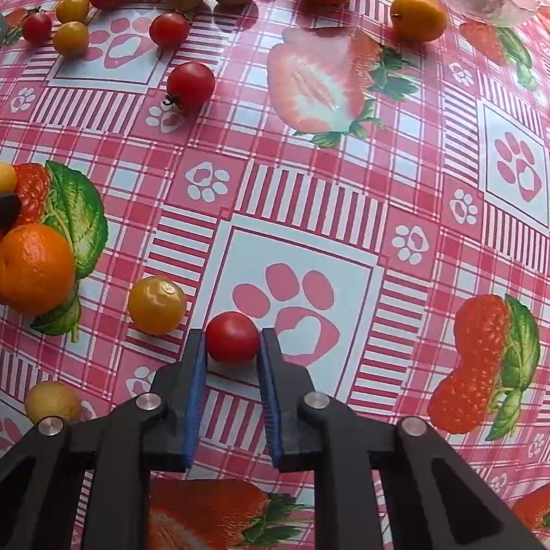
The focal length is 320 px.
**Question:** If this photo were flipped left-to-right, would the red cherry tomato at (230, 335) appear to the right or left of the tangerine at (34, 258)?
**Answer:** left

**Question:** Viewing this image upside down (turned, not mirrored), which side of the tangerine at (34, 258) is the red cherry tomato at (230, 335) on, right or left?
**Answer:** left

